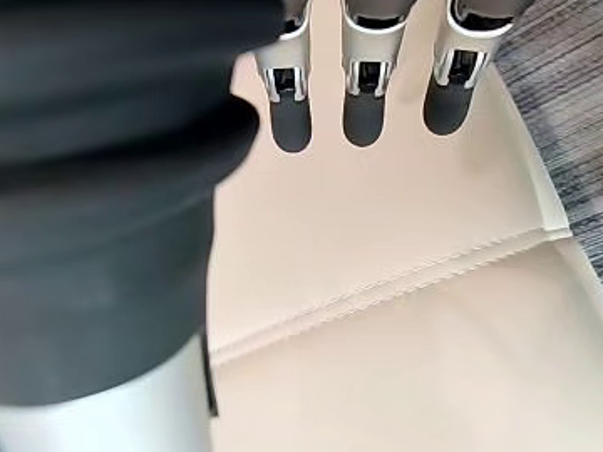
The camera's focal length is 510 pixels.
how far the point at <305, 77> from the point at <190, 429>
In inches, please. 4.2 in
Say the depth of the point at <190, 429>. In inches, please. 2.9 in
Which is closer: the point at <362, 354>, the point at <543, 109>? The point at <362, 354>
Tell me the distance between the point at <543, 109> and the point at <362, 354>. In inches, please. 16.7 in
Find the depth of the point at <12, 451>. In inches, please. 2.7 in
